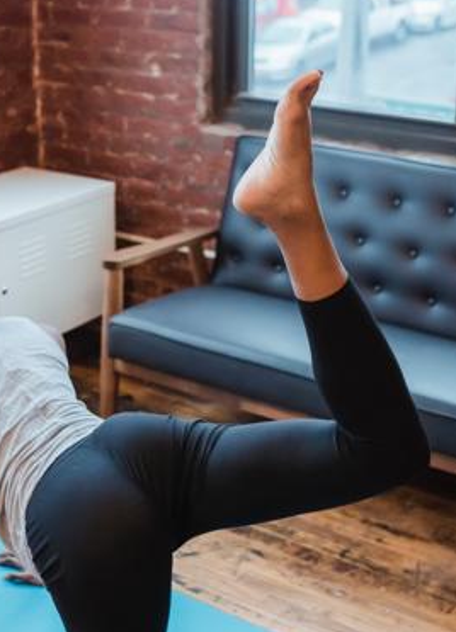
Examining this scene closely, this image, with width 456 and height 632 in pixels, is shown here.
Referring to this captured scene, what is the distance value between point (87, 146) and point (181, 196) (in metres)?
0.46

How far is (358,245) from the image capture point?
12.3 ft

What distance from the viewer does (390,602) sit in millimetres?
2897

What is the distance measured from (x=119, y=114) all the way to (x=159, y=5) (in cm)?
44

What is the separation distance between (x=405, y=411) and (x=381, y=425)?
0.14 ft

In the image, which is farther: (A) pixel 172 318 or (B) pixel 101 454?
(A) pixel 172 318

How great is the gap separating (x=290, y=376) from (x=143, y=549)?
4.25 ft

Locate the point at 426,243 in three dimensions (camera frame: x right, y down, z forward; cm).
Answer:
(62, -22, 361)

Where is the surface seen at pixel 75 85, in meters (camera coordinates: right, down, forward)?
(-0.58, -0.88, 4.41)

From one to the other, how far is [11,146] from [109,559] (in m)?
2.75

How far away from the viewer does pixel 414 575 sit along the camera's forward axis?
3.02m

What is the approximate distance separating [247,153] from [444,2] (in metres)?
0.79

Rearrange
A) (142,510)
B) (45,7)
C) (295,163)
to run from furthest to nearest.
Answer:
(45,7), (142,510), (295,163)

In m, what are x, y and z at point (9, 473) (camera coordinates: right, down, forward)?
(-0.42, 0.30, 2.19)

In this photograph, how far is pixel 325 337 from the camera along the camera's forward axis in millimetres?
1711

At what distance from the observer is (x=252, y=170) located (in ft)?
5.78

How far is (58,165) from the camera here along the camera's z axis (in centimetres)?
456

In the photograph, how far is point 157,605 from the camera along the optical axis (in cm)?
207

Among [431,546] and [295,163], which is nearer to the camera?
[295,163]

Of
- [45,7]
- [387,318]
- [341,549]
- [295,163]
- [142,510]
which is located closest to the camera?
[295,163]

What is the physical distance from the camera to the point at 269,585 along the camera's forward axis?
9.70ft

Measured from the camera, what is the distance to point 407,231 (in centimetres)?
364

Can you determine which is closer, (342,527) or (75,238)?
(342,527)
